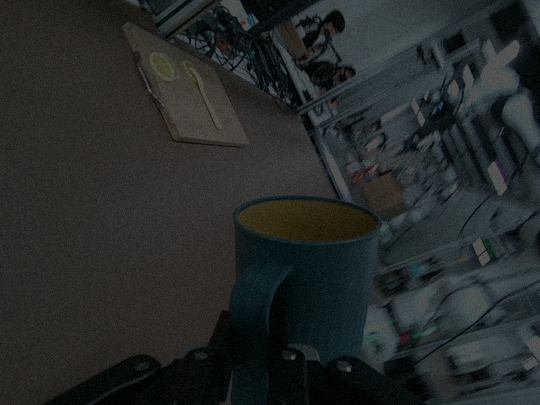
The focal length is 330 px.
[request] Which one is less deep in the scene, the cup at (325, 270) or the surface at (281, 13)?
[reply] The cup at (325, 270).
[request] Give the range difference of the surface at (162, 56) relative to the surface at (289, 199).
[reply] Around 430 mm.
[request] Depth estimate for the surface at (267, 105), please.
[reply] Around 1335 mm.
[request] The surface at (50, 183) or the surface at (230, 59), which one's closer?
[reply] The surface at (50, 183).
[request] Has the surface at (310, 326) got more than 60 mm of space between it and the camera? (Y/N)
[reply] Y.
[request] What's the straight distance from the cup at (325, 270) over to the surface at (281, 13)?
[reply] Around 1348 mm.
